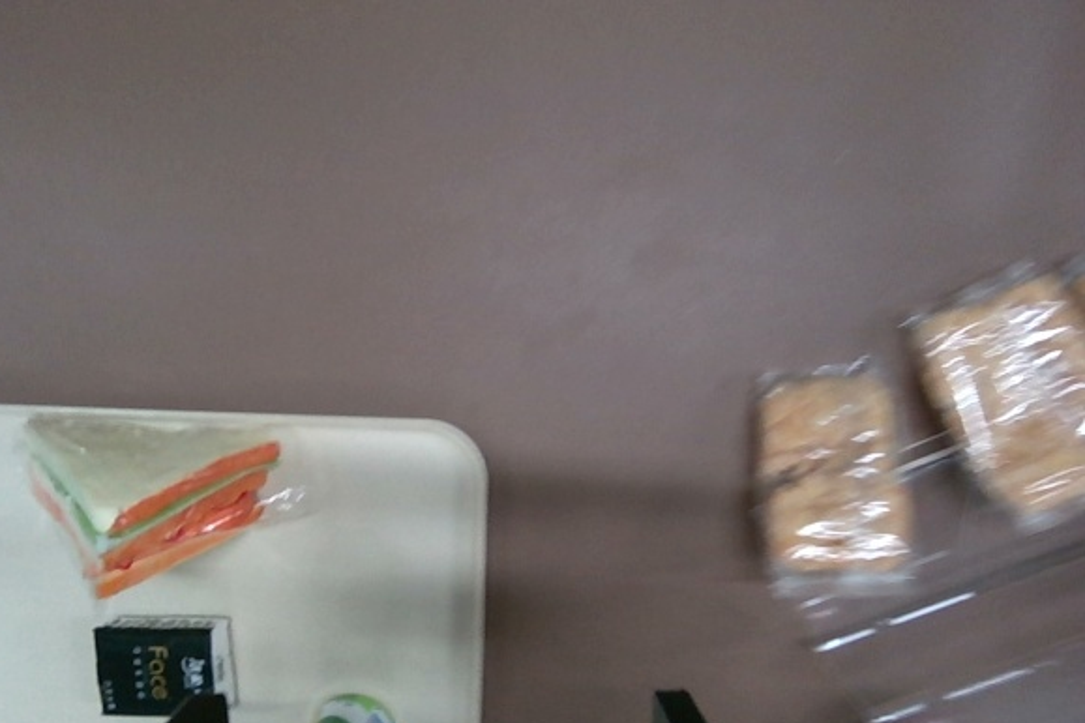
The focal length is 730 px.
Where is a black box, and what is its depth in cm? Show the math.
Position in the image: (158, 660)
Edge pixels: (98, 665), (231, 665)
Span in pixels = 231 - 98 = 133 px
Physical span ≈ 7.4 cm
Depth = focal length · physical span / span in pixels = 730 · 7.4 / 133 = 40.6 cm
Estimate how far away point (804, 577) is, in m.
0.35
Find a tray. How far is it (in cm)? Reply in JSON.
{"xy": [355, 594], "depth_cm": 43.0}
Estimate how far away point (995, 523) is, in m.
0.39
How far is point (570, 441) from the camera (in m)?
0.41
